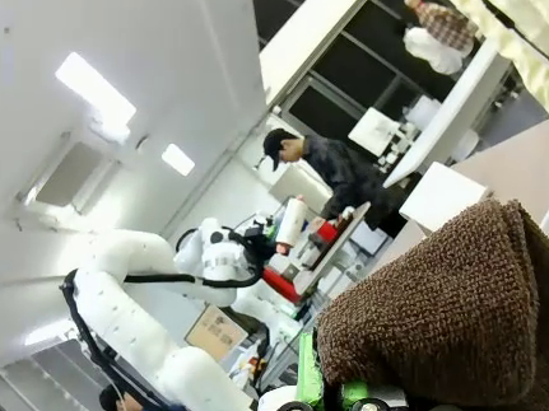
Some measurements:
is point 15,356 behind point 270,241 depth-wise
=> yes
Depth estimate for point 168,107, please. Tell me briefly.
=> The camera is 3.80 meters from point 168,107.
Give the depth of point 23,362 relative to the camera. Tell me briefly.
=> The depth is 3.83 meters.
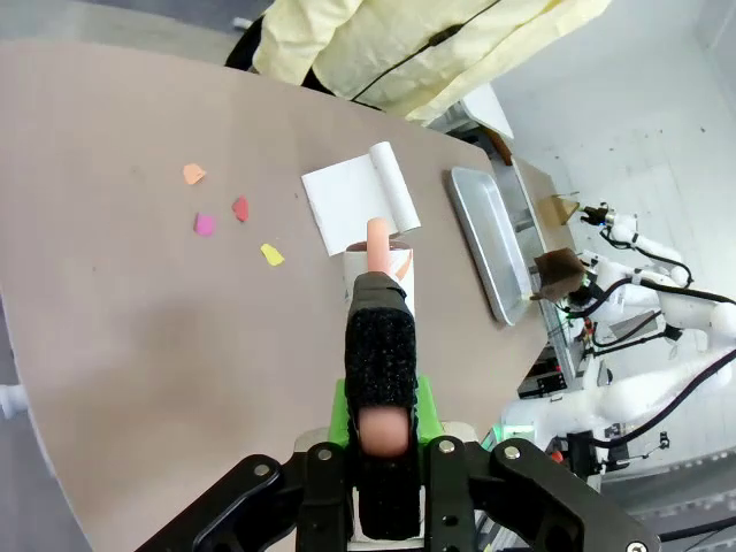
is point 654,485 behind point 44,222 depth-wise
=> yes
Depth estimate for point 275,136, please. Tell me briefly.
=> The camera is 0.46 meters from point 275,136.
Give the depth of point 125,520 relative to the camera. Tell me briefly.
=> The depth is 0.22 meters.
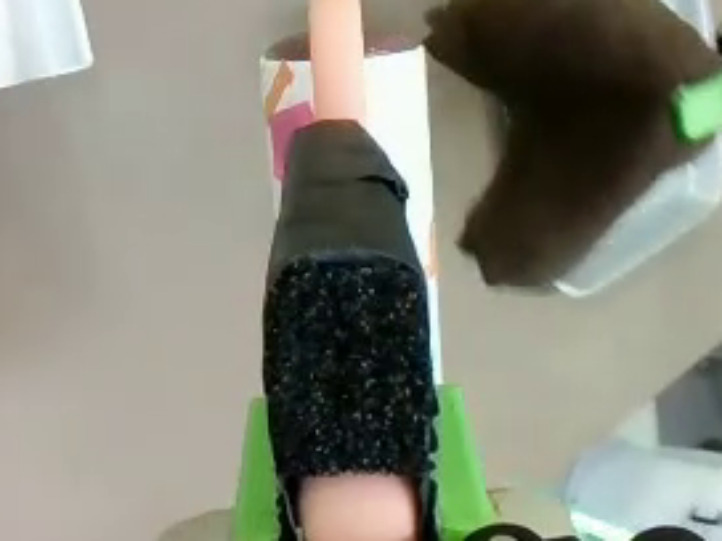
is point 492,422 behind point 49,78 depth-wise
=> yes
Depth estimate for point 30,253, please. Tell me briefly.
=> The camera is 0.42 meters from point 30,253.
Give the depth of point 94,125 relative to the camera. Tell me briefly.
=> The depth is 0.44 meters.
